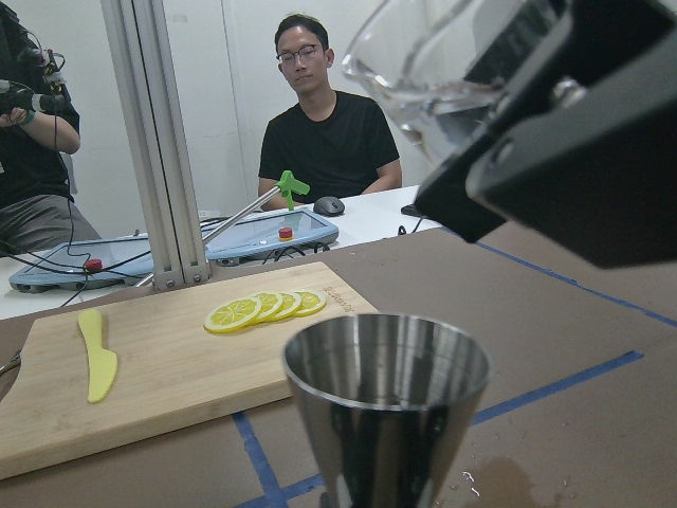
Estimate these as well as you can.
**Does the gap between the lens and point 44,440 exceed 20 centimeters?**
Yes.

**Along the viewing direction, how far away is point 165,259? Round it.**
60 centimeters.

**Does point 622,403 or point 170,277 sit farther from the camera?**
Point 170,277.

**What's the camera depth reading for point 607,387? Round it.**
38 centimeters.

